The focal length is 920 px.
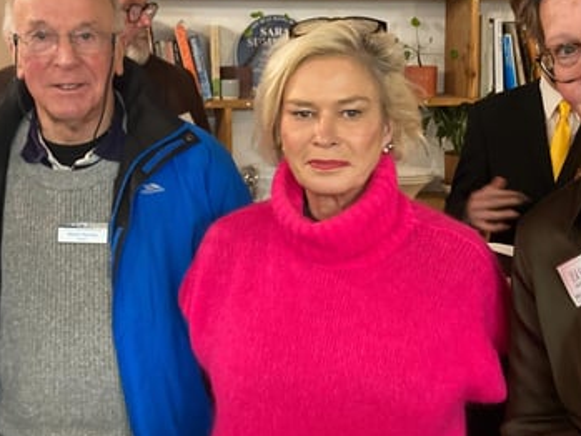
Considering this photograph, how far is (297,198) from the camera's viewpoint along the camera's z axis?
1.58 metres

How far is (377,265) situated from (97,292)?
1.67 ft

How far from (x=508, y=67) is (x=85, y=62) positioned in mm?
2588

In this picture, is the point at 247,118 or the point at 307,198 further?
the point at 247,118

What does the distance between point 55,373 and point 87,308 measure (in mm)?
125

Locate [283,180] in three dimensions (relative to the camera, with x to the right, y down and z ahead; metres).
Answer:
(-0.01, -0.06, 1.59)

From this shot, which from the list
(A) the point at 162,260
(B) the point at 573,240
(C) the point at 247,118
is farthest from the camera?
(C) the point at 247,118

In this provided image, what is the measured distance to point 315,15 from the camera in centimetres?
393

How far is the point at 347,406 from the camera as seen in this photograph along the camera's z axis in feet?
4.75

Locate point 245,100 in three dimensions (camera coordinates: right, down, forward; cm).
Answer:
(-18, -48, 374)

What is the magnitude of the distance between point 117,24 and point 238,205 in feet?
1.39

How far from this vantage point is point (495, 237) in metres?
2.26

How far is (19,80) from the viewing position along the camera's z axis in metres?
1.75

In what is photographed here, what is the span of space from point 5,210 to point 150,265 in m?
0.30

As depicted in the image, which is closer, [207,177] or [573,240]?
[573,240]

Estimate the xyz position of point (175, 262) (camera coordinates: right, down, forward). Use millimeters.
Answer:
(-209, 80, 1678)

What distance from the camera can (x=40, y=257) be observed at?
1.66 meters

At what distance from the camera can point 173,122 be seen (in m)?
1.74

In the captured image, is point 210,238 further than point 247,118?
No

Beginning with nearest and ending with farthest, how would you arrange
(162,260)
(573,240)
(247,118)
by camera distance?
(573,240), (162,260), (247,118)

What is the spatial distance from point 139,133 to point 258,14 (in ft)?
7.55

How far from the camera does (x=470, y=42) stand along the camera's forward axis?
12.7 ft

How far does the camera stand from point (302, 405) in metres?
1.47
